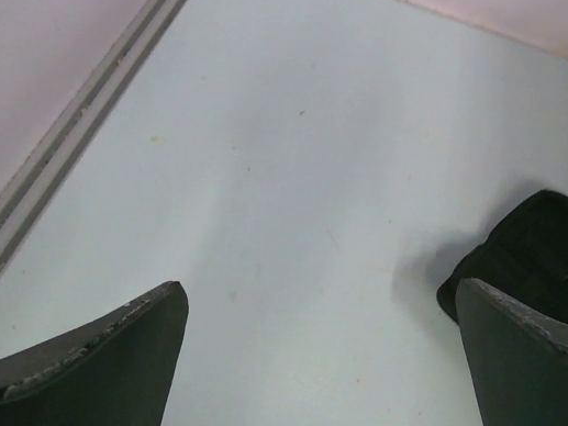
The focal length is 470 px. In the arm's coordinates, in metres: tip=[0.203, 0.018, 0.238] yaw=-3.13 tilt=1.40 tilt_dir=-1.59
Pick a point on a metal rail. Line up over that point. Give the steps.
Metal rail: pixel (33, 212)
Where the gripper would land: (267, 415)
Offset right in the picture ≈ -0.206 m
Offset up in the picture ≈ 0.155 m
Picture right, in the arm's axes = (cos(yaw), sin(yaw)) = (cos(-3.13), sin(-3.13)) = (-1.000, -0.012)
Picture up, in the arm's axes = (-sin(yaw), cos(yaw)) = (0.012, -1.000)
Move = offset right · picture right + offset up · picture up = -0.206 · (-1.000, -0.012) + 0.155 · (0.012, -1.000) = (0.208, -0.153) m
New position = tip + move = (0.203, 0.018) + (0.208, -0.153) = (0.411, -0.135) m
Distance to move = √(0.208² + (-0.153)²) = 0.258 m
Already lined up (within 0.02 m)? 0.258 ≥ 0.02, so no
